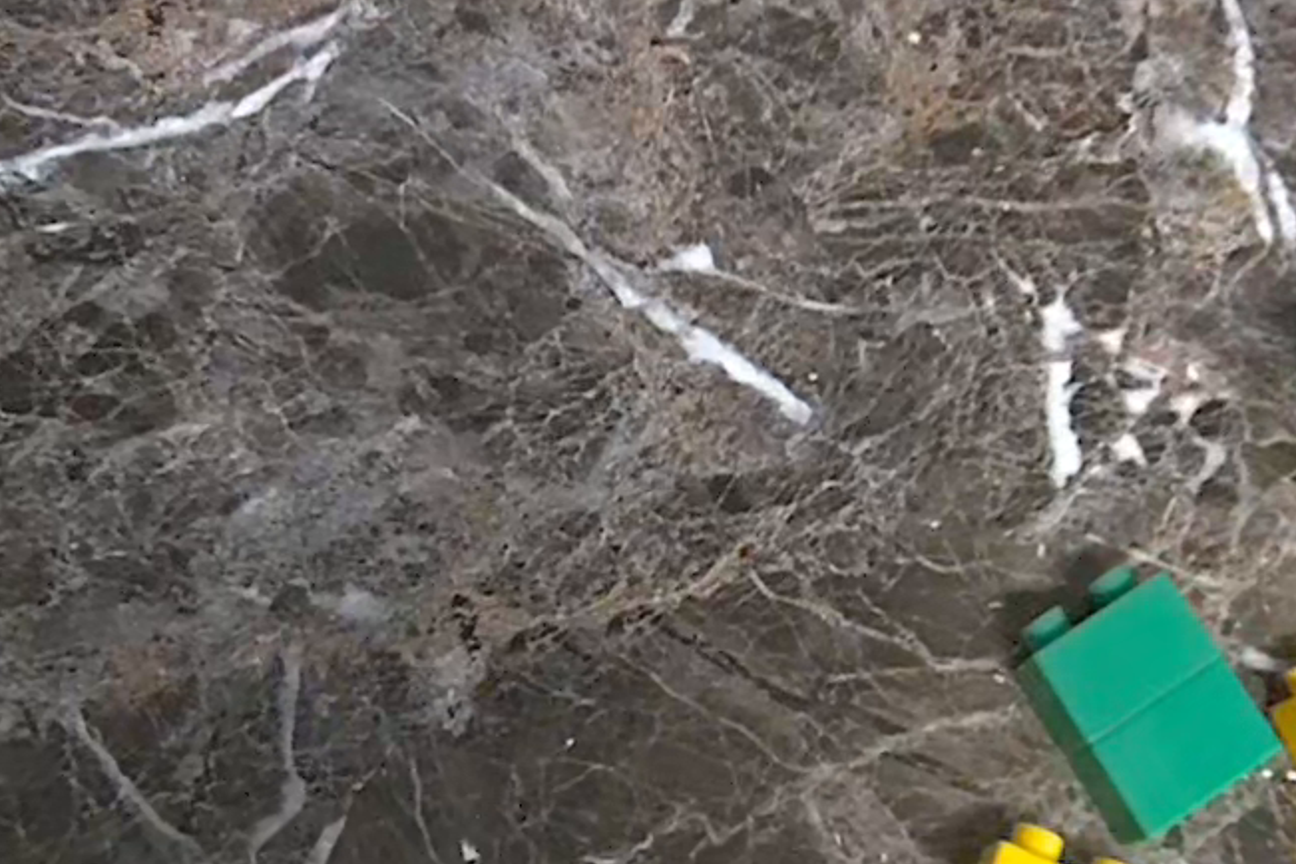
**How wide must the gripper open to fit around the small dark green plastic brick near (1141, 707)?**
3.6 cm

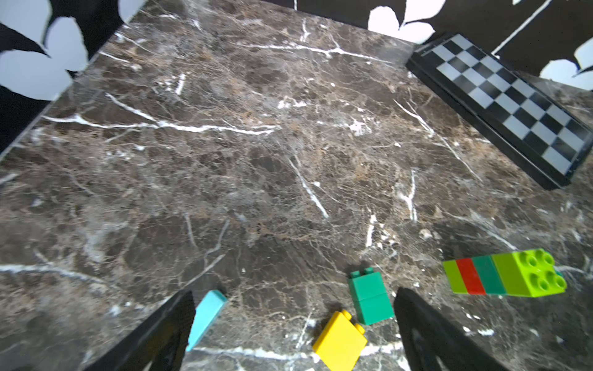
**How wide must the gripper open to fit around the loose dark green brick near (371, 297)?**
3.5 cm

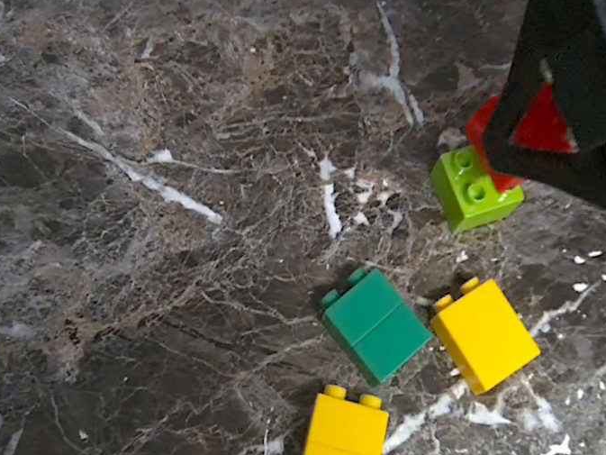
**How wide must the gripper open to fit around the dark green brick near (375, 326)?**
3.4 cm

